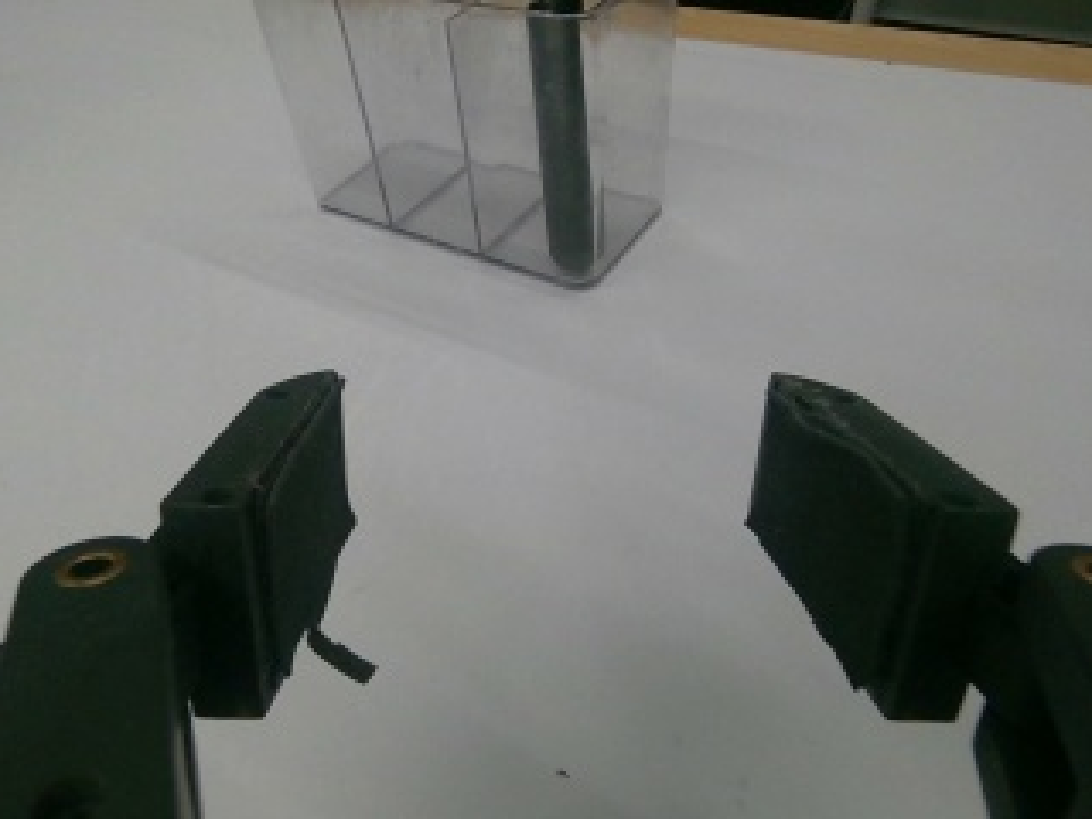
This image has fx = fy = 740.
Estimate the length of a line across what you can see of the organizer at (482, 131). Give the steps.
Actual size ≈ 13.4 cm
Opposite edges: (298, 145), (667, 145)
Size in pixels = 667 − 298 = 369 px
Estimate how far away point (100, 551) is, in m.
0.07
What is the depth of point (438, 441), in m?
0.21
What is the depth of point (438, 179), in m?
0.24
